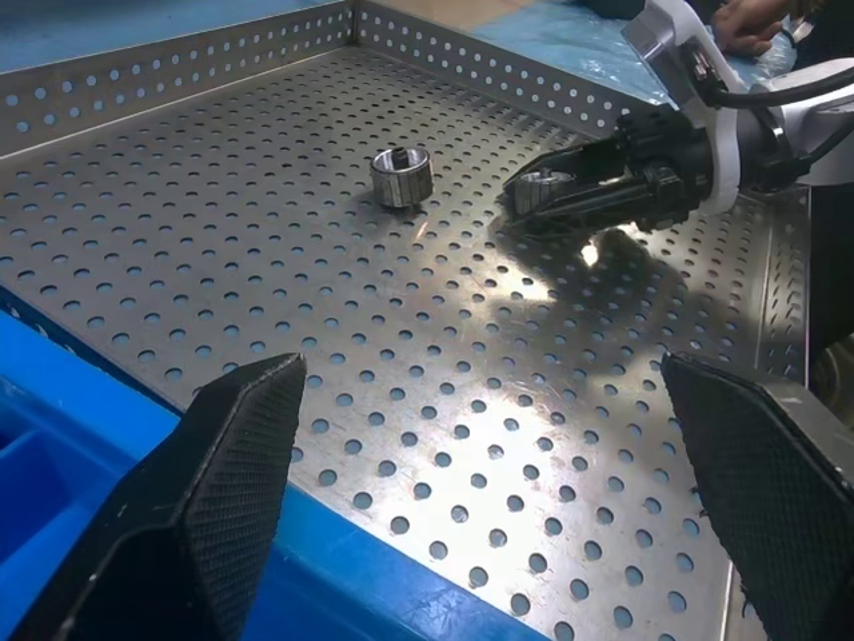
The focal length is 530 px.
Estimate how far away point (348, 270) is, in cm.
26.8
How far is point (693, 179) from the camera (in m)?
0.275
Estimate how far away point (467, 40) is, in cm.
46.8
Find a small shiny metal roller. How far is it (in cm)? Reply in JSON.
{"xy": [402, 172], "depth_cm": 30.1}
